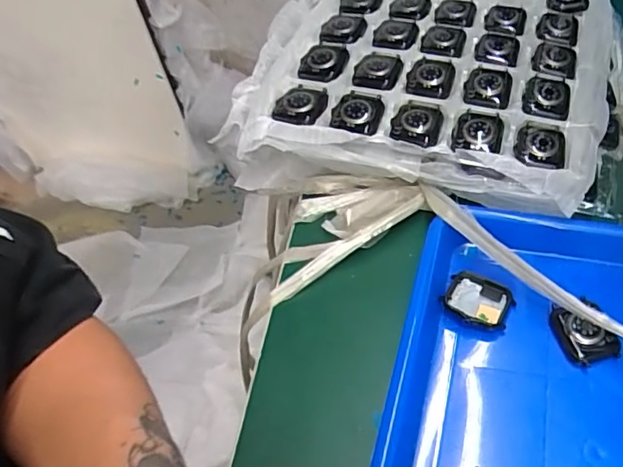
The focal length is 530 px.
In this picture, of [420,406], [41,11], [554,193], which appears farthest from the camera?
[41,11]

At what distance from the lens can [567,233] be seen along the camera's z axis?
0.364 metres

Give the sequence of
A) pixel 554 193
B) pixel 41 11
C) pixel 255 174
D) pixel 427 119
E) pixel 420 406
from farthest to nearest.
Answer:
pixel 41 11, pixel 255 174, pixel 427 119, pixel 554 193, pixel 420 406

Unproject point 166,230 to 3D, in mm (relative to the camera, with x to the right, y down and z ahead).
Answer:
(-350, -6, 1462)

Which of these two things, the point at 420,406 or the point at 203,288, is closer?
the point at 420,406

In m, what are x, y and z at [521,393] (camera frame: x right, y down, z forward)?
(0.131, 0.101, 0.308)

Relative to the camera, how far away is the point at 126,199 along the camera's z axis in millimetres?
1548

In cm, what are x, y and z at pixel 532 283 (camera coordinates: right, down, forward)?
(14.9, 3.4, 33.2)

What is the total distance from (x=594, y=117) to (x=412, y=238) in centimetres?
17.5

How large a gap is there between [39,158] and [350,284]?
132.1 cm

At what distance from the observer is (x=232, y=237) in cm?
141.3

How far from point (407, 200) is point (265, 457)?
0.211 meters

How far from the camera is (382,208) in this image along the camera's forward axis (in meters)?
0.406

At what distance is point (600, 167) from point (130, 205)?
4.456 feet

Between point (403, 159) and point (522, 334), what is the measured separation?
0.161 m

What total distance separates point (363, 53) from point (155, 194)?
45.02 inches

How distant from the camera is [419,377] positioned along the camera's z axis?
0.323 meters

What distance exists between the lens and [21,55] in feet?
4.418

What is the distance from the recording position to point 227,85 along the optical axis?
1440 mm

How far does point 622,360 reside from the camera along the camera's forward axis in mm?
303

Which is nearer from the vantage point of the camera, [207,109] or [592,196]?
[592,196]

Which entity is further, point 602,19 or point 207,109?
point 207,109

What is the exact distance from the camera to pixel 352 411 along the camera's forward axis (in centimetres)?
32.8
